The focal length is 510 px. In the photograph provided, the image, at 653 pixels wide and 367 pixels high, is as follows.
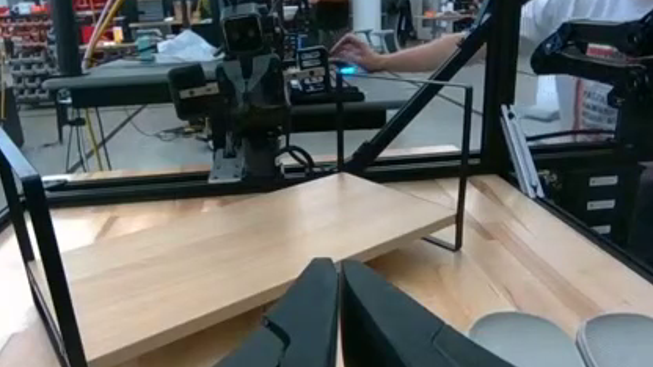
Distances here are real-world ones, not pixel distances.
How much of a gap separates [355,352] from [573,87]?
826 mm

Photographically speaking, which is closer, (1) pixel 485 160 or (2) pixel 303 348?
(2) pixel 303 348

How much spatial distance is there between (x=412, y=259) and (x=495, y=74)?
0.34 metres

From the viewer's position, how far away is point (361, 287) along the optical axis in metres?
0.09

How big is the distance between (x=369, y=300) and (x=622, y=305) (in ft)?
1.48

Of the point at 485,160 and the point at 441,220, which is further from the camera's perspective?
the point at 485,160

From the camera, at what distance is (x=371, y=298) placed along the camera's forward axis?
0.08m

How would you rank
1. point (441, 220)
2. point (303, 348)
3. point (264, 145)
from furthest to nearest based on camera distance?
point (264, 145) > point (441, 220) > point (303, 348)

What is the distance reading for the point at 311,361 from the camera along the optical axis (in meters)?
0.06

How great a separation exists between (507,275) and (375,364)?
1.493 feet

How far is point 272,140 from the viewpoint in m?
0.67

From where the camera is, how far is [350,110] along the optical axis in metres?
0.77

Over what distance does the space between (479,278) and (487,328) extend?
126 mm

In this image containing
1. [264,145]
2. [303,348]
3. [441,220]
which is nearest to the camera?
[303,348]

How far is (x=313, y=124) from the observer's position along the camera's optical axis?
2.468 ft

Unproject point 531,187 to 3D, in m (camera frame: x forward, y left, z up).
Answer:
(0.668, -0.260, -0.005)

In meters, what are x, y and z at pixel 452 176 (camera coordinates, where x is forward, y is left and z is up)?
(0.739, -0.178, 0.010)

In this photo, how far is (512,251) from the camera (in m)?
0.53

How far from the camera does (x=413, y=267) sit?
0.51 meters

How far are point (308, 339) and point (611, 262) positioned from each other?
529 millimetres

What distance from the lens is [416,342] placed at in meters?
0.07

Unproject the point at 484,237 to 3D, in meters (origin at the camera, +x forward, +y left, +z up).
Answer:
(0.562, -0.169, -0.059)
